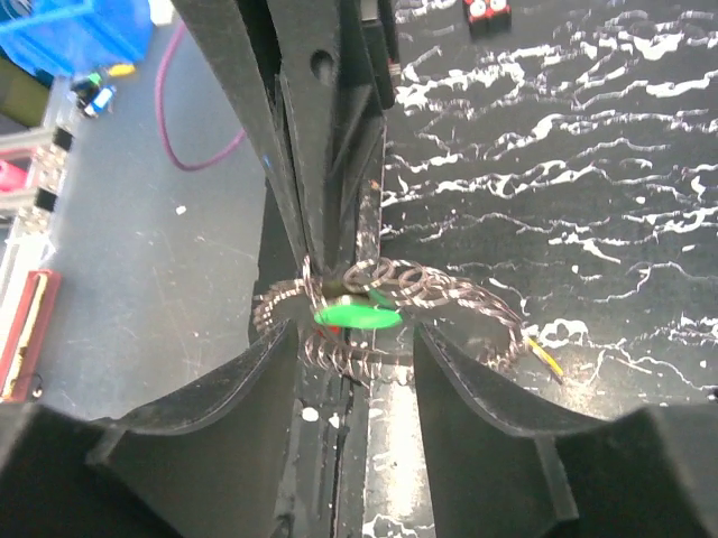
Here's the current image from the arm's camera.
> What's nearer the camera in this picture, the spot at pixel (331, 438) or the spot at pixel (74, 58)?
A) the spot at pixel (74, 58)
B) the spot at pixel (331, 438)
B) the spot at pixel (331, 438)
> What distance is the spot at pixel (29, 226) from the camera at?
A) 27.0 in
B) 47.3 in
A) 27.0 in
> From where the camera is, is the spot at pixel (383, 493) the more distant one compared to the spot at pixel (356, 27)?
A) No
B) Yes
B) Yes
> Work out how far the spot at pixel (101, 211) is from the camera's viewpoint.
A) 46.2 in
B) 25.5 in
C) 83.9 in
B) 25.5 in
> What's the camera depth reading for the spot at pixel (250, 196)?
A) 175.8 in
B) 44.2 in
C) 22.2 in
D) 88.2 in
C) 22.2 in
